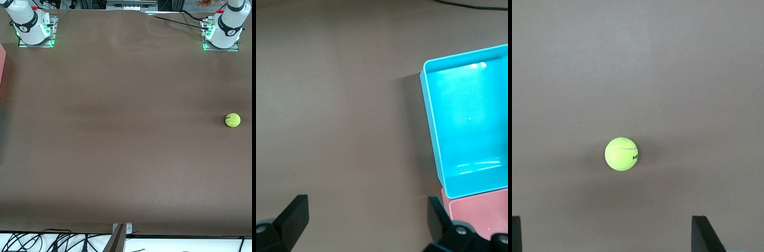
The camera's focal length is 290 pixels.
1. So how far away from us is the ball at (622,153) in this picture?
556 millimetres
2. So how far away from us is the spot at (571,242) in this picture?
633 millimetres
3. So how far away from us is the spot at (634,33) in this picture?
576 millimetres
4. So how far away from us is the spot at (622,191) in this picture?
623 millimetres
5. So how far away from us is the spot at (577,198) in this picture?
620 millimetres
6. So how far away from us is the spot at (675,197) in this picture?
631 millimetres
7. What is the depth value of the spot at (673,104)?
602 millimetres
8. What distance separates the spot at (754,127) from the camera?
619 millimetres
